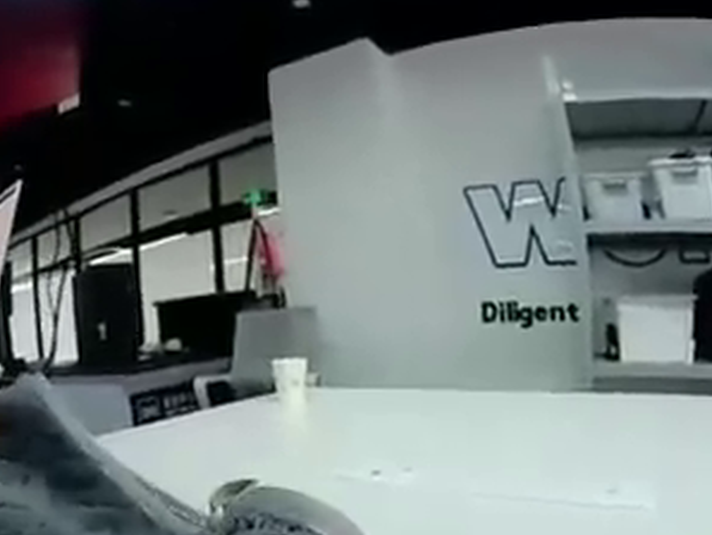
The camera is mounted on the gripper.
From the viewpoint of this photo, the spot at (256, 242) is 9.3 ft away.
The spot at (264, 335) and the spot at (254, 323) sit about 0.3 ft from each other.
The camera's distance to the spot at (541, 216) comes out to 8.4 ft.
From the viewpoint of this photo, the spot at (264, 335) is 8.2 ft away.
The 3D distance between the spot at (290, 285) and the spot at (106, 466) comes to 9.3 ft.
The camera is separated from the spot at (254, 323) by 8.3 ft.
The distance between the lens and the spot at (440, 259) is 9.0 ft.
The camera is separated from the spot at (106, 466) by 0.6 ft.
